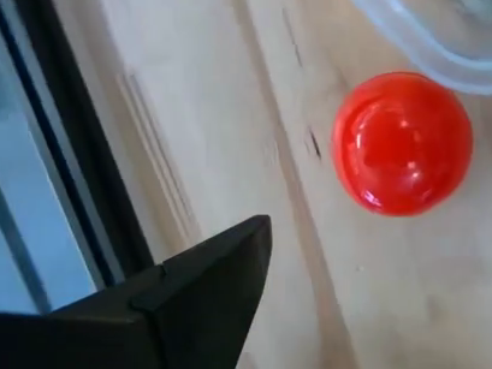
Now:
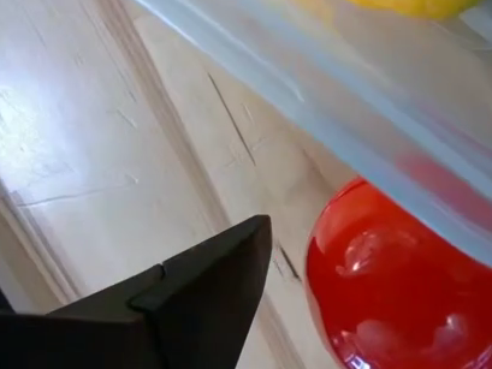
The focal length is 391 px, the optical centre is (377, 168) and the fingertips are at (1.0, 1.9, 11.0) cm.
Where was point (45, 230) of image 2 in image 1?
[146, 96]
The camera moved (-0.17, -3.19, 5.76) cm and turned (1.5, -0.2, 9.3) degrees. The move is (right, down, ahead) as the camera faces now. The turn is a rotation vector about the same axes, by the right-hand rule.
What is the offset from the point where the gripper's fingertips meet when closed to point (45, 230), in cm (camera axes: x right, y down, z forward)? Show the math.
In image 1: (146, 96)
Lens distortion: small
Corrected for the turn = (146, 96) rotated by (-1.5, 0.2, -9.3) degrees = (141, 145)
Disparity in x = 141 - 45 = 96 px
Pixels from centre = 141 - 377 = -236 px
Depth = (focal length * move right - pixels from centre * move ahead) / disparity = (391 * (-0.17) - (-236) * 5.76) / 96 = (-66.47 - (-1359.36)) / 96 = 1292.89 / 96 = 13.5 cm
Right of the camera: about -11.7 cm
Down from the camera: about 2.1 cm
Offset = (right, down, depth) - fingertips = (-11.7, 2.1, 13.5) - (1.0, 1.9, 11.0) = (-12.7, 0.2, 2.5) cm
Between the fingers? no
